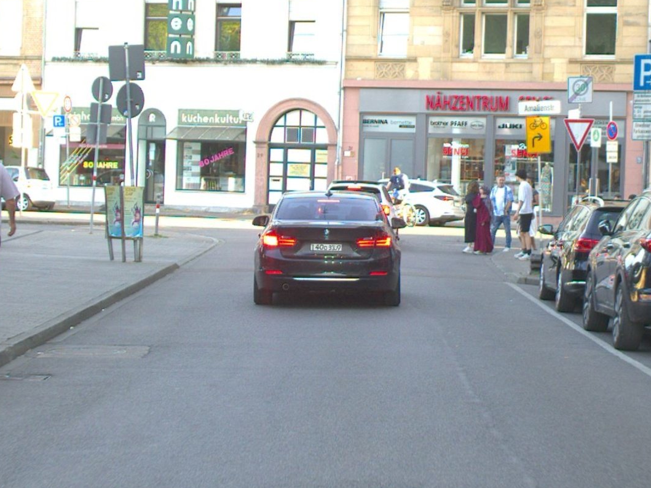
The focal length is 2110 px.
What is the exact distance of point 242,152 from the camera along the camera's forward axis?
73.1m

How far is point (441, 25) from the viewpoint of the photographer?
230ft

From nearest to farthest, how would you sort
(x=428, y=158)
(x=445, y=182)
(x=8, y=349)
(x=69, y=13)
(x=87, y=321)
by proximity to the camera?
(x=8, y=349) → (x=87, y=321) → (x=445, y=182) → (x=428, y=158) → (x=69, y=13)

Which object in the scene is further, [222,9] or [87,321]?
[222,9]

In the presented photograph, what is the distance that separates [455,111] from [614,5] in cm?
795

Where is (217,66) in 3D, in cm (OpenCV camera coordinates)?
(-378, -617, 7352)

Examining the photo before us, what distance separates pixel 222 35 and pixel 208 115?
9.14 feet

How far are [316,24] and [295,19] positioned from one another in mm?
2544

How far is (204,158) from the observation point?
74.2 meters

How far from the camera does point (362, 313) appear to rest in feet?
81.7

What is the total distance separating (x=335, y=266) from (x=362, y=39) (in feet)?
154

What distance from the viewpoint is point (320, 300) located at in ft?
89.7

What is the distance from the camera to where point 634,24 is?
243 ft

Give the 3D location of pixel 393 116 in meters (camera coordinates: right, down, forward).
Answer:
(2.28, -4.28, 70.91)

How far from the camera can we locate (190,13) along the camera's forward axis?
73.9 meters

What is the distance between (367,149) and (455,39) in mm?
4808

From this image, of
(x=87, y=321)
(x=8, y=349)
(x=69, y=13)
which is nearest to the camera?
(x=8, y=349)

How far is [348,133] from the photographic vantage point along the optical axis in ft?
235

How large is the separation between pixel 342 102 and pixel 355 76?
100 cm

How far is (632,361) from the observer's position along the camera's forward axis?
20.2 metres

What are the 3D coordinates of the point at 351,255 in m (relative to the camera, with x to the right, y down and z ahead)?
(0.30, 0.14, 24.82)

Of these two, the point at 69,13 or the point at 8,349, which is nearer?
the point at 8,349
